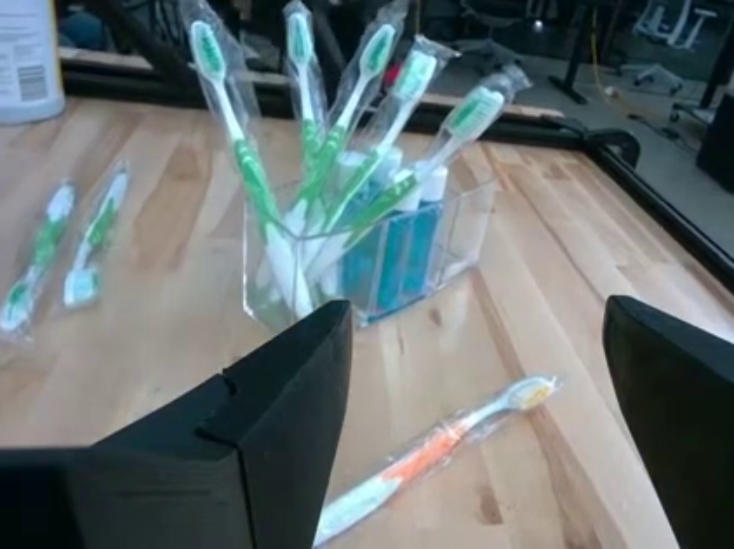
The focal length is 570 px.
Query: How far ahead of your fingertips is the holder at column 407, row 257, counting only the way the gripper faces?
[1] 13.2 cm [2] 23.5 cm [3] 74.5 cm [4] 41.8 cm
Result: 2
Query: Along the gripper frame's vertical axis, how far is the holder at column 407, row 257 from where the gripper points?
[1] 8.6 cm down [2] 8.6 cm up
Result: 1
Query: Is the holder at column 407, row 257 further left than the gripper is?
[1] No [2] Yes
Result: 2
